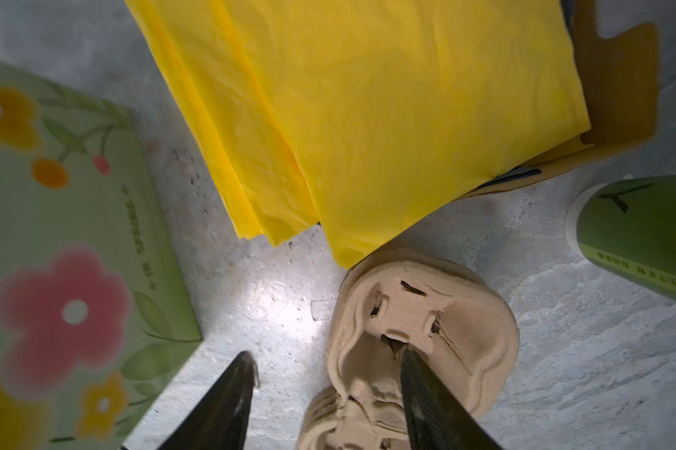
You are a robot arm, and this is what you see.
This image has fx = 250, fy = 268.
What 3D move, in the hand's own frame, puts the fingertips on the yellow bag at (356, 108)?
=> Right by 0.8 in, then up by 3.0 in, then forward by 3.8 in
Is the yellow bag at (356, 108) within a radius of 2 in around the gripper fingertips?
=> No
